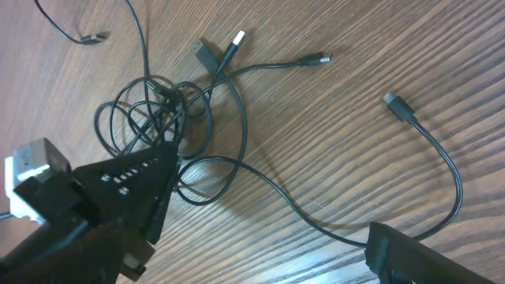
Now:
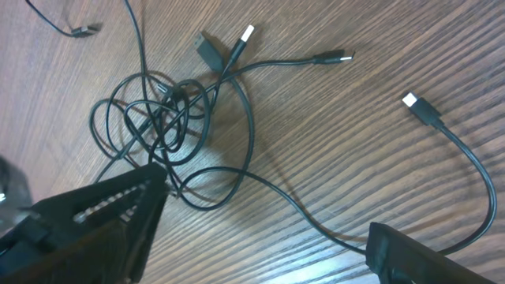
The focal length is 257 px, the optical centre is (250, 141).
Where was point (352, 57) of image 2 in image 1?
[330, 59]
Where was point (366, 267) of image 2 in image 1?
[351, 258]
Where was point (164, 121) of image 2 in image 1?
[164, 121]
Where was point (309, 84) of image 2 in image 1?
[296, 85]
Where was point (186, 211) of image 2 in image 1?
[184, 207]
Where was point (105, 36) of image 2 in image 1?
[112, 44]
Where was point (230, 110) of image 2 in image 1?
[225, 110]
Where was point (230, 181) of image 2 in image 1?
[224, 178]
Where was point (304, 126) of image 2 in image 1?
[292, 124]
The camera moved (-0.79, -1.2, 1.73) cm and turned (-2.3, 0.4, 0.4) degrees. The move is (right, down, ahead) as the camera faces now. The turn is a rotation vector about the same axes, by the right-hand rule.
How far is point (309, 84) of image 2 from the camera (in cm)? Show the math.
Same point in image 1: (296, 85)
Lens distortion: small
Without the rotation = (296, 85) rotated by (2.3, -0.4, -0.4) degrees = (294, 74)
Parallax in x = 294 − 309 = -15 px
Pixels from centre = 294 − 250 = 44 px
Depth = (focal length × move right − pixels from centre × move ahead) ÷ parallax = (257 × (-0.79) − 44 × 1.73) ÷ (-15) = (-203.03 − 76.12) ÷ (-15) = -279.15 ÷ (-15) = 18.6 cm
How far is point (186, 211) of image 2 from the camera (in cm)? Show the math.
Same point in image 1: (184, 207)
Lens distortion: small
Without the rotation = (184, 207) rotated by (2.3, -0.4, -0.4) degrees = (183, 197)
Parallax in y = 197 − 211 = -14 px
Pixels from centre = 197 − 141 = 56 px
Depth = (focal length × move down − pixels from centre × move ahead) ÷ parallax = (257 × (-1.2) − 56 × 1.73) ÷ (-14) = (-308.4 − 96.88) ÷ (-14) = -405.28 ÷ (-14) = 28.9 cm
